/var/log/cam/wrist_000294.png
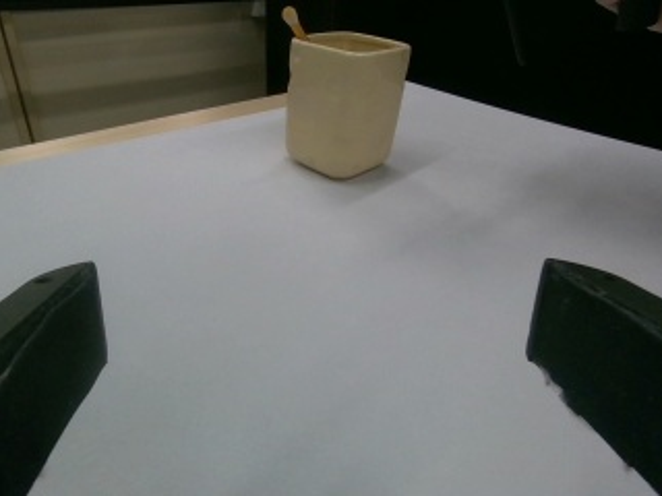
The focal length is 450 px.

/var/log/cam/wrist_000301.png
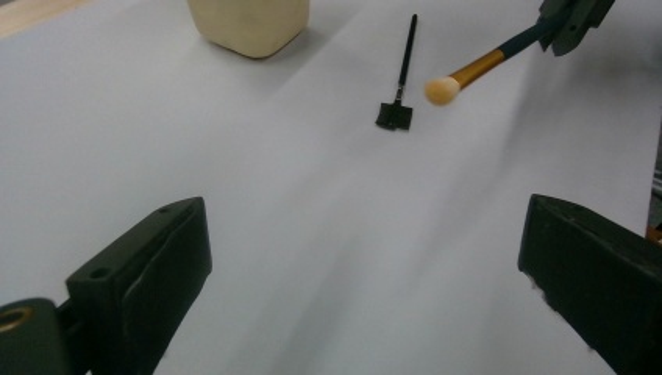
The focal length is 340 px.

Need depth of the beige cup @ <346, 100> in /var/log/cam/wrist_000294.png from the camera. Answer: About 14 inches.
